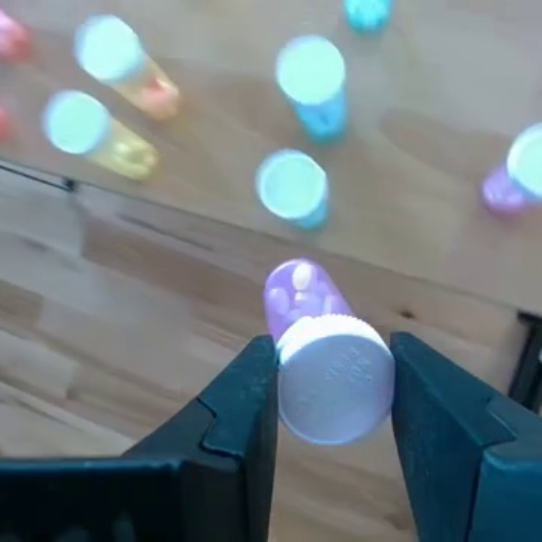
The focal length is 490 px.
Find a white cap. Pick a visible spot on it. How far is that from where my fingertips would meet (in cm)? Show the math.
Where the fingertips would meet: pixel (334, 354), depth ≈ 10.9 cm
White cap: pixel (334, 378), depth ≈ 9.9 cm
Forward = object depth − fingertip depth = 9.9 − 10.9 = -1.0 cm
Right of the fingertips ≈ -0.1 cm
Down from the fingertips ≈ 0.3 cm
Distance = √(forward² + right² + down²) = √((-1.0)² + (-0.1)² + 0.3²) = 1.0 cm
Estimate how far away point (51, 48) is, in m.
0.285
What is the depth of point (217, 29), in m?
0.273
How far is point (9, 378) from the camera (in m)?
0.441
